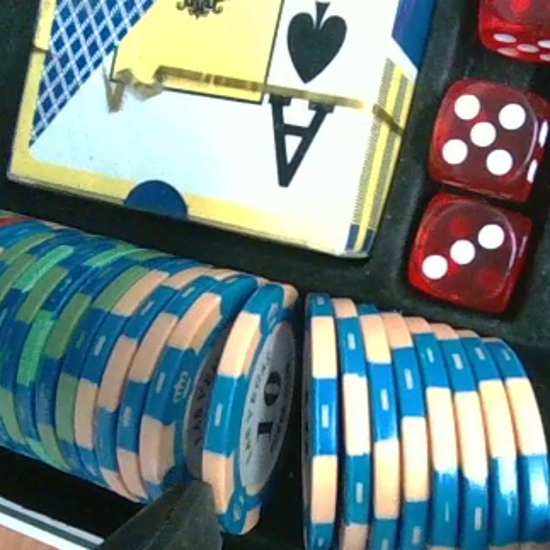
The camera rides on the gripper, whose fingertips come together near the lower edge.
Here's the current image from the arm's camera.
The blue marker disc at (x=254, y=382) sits 2.6 centimeters from the gripper's fingertips.
